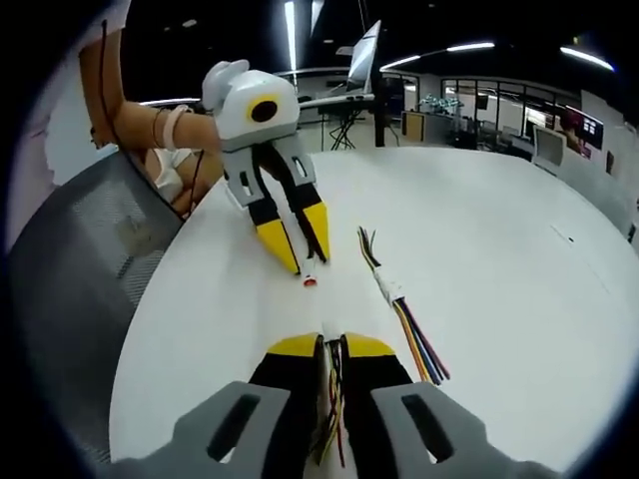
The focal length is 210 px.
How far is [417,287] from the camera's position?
0.15m

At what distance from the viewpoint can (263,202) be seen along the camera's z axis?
17.1cm

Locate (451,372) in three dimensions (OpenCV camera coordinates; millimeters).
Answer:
(76, 80, 91)

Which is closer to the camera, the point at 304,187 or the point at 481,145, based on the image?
the point at 304,187

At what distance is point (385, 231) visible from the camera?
216 millimetres

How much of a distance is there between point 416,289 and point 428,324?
3.3 centimetres

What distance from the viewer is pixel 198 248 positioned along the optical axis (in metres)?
0.22

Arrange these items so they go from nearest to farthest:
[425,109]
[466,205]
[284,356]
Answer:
[284,356], [466,205], [425,109]

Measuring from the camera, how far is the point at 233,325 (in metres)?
0.14

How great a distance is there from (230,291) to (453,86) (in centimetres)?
621.2

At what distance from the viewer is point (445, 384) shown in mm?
86

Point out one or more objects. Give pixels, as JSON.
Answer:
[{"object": "multicoloured wires", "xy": [333, 399]}]

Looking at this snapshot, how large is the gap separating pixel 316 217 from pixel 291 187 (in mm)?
38

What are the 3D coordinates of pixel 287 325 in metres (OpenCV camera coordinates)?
(-0.027, 0.059, 0.135)

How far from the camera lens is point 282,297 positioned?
0.512 feet

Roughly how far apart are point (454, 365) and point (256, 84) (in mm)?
244

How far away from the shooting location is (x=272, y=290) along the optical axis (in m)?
0.16

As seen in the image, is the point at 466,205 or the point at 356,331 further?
the point at 466,205
